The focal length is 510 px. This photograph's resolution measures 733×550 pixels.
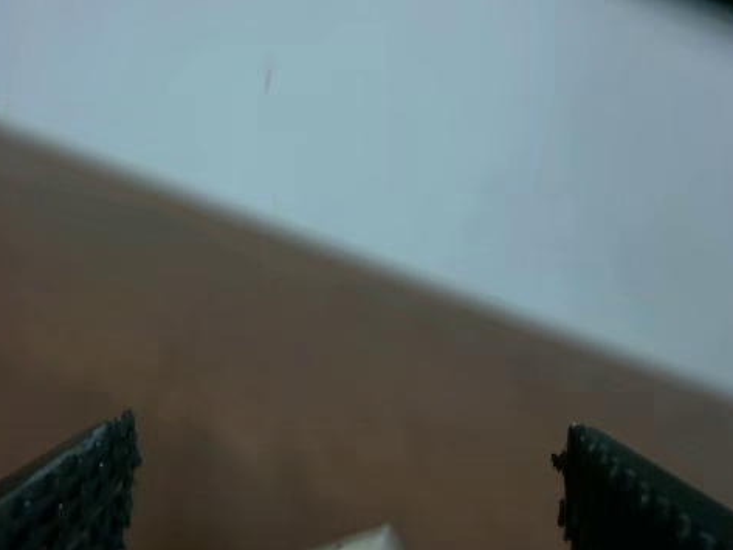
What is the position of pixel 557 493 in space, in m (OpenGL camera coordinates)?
(0.152, -0.175, -0.402)

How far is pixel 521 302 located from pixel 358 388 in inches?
11.70

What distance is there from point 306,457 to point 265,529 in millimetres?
62

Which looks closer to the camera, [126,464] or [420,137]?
[126,464]

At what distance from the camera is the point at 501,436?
0.44 m

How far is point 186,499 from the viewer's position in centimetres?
29.0

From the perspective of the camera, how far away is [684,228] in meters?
0.58

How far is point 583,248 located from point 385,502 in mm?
410

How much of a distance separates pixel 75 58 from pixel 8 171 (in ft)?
0.51

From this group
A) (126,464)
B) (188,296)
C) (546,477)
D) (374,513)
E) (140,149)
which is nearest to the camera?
(126,464)

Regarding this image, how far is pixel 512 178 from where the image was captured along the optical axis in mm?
585

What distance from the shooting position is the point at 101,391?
33.7 centimetres

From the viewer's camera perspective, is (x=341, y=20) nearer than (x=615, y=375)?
Yes

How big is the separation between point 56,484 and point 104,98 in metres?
0.65

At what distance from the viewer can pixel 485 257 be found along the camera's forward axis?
2.050ft

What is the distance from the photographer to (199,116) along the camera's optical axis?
0.60 metres

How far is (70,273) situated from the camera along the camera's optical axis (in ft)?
1.44

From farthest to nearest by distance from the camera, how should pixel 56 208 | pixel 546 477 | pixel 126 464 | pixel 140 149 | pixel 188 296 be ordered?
1. pixel 140 149
2. pixel 56 208
3. pixel 188 296
4. pixel 546 477
5. pixel 126 464

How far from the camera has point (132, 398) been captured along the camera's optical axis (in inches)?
13.40

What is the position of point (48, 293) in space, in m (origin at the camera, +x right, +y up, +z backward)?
(-0.260, -0.015, -0.406)

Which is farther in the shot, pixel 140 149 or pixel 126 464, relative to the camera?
pixel 140 149

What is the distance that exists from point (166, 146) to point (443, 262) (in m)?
0.37

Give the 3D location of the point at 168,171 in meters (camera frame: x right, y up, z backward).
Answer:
(-0.250, 0.131, -0.630)
